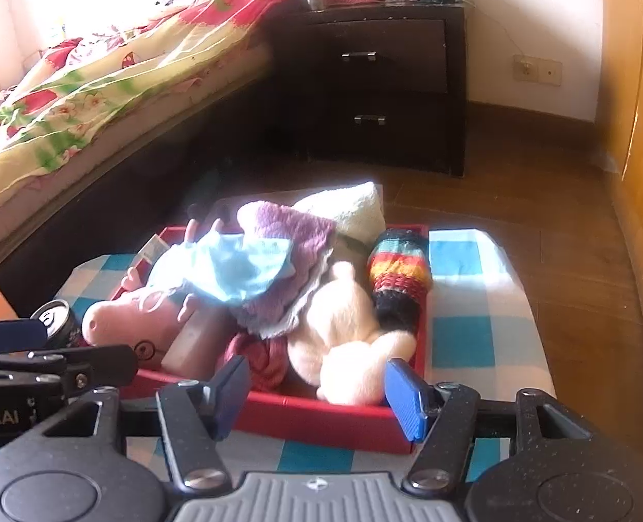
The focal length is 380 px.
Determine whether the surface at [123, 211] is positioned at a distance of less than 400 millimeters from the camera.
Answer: No
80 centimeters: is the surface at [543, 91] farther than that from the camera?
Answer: Yes
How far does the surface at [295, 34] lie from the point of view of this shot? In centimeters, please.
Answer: 93.3 centimeters
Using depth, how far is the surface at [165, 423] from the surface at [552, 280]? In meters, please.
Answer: 0.796 meters
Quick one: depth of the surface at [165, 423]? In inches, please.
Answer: 2.8 inches
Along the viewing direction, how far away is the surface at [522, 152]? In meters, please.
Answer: 1.105 meters
